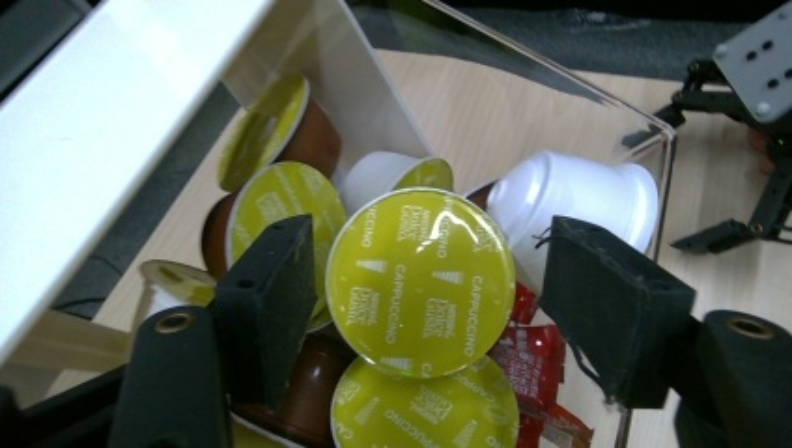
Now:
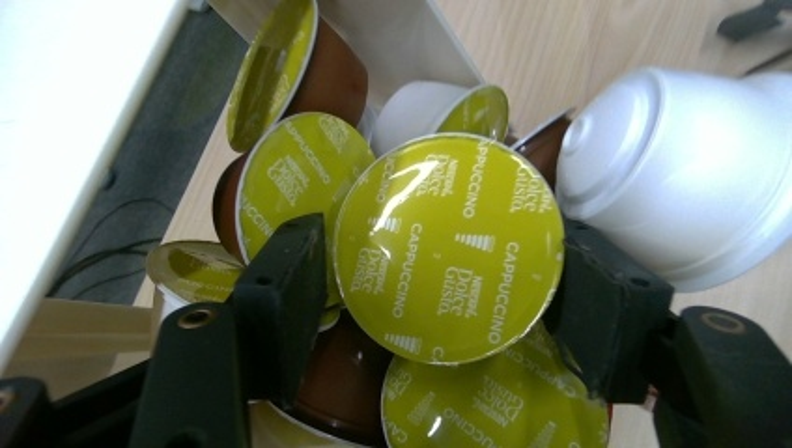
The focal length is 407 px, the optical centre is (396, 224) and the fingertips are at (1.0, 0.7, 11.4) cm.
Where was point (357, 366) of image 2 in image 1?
[313, 382]
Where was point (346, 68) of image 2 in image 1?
[326, 134]
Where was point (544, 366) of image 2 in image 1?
[470, 378]
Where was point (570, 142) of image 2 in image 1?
[493, 198]
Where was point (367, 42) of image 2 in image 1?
[343, 117]
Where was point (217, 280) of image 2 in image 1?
[201, 292]
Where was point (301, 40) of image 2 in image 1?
[293, 108]
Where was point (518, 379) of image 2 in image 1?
[448, 388]
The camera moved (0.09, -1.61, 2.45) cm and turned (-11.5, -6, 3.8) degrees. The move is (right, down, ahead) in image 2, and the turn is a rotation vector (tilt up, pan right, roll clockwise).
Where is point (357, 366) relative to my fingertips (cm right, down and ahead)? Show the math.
Same point in image 1: (313, 382)
Lens distortion: small
Corrected for the turn = (313, 382) rotated by (11.5, 6, -3.8) degrees = (367, 296)
Disparity in y = 296 - 366 = -70 px
Pixels from centre = 296 - 224 = 72 px
Depth = (focal length * move down - pixels from centre * move ahead) / disparity = (407 * (-1.61) - 72 * 2.45) / (-70) = (-655.27 - 176.4) / (-70) = -831.67 / (-70) = 11.9 cm
Right of the camera = (x - centre x) * depth / focal length = (357 - 396) * 11.9 / 407 = -1.1 cm
Down from the camera = (y - centre y) * depth / focal length = (366 - 224) * 11.9 / 407 = 4.2 cm
From the fingertips = (right, down, depth) - fingertips = (-1.1, 4.2, 11.9) - (1.0, 0.7, 11.4) = (-2.1, 3.5, 0.5) cm
Between the fingers? no
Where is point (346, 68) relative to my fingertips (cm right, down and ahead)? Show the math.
Same point in image 1: (326, 134)
Lens distortion: small
Corrected for the turn = (326, 134) rotated by (11.5, 6, -3.8) degrees = (357, 49)
Disparity in y = 49 - 68 = -19 px
Pixels from centre = 49 - 224 = -175 px
Depth = (focal length * move down - pixels from centre * move ahead) / disparity = (407 * (-1.61) - (-175) * 2.45) / (-19) = (-655.27 - (-428.75)) / (-19) = -226.52 / (-19) = 11.9 cm
Right of the camera = (x - centre x) * depth / focal length = (346 - 396) * 11.9 / 407 = -1.5 cm
Down from the camera = (y - centre y) * depth / focal length = (68 - 224) * 11.9 / 407 = -4.6 cm
From the fingertips = (right, down, depth) - fingertips = (-1.5, -4.6, 11.9) - (1.0, 0.7, 11.4) = (-2.5, -5.3, 0.5) cm
Between the fingers? no
